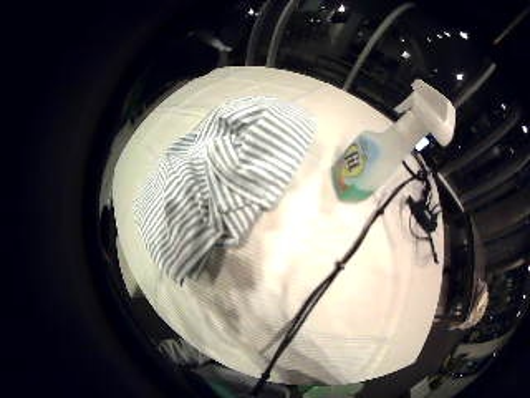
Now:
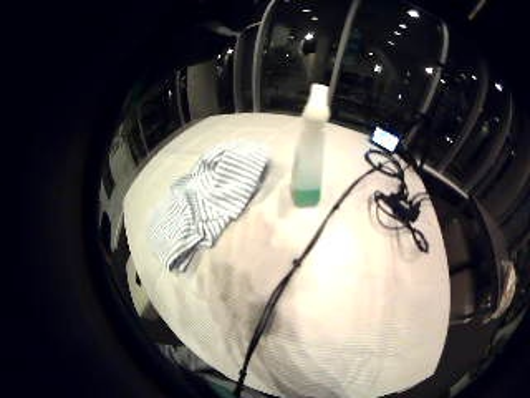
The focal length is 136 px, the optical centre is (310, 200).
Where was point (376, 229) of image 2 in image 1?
[402, 233]
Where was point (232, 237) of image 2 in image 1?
[264, 233]
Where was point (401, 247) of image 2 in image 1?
[417, 253]
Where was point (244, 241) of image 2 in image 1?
[281, 239]
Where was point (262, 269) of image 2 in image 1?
[305, 274]
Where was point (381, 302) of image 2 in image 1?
[396, 300]
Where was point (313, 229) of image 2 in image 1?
[356, 232]
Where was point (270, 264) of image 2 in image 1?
[314, 268]
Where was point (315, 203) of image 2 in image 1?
[359, 200]
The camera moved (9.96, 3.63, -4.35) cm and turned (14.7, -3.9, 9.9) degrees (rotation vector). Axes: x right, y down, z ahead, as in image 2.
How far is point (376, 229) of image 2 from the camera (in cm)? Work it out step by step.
In image 1: (402, 233)
Lens distortion: too large to triangulate
Depth: about 25.7 cm
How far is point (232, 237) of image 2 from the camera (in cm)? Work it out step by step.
In image 1: (264, 233)
Lens distortion: too large to triangulate
Depth: about 21.0 cm
